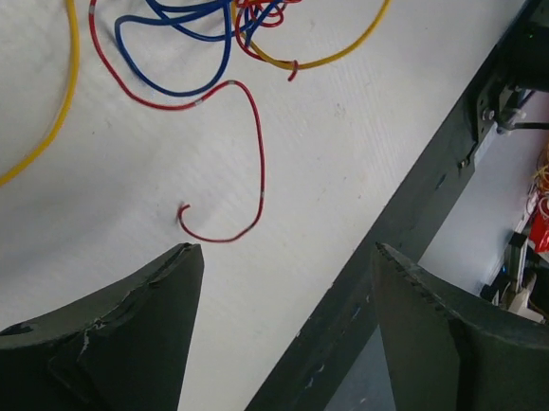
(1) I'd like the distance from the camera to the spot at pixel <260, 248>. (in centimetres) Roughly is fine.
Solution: 25 cm, roughly.
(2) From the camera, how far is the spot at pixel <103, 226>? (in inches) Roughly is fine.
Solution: It's 7 in away.
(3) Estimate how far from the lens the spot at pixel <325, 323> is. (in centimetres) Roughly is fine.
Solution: Roughly 34 cm.
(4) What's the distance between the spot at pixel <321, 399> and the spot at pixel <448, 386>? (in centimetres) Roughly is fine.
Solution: 35 cm or so.
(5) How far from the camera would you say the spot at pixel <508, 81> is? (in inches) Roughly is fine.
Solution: Around 16 in.
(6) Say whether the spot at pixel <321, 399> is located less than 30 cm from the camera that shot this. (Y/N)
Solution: N
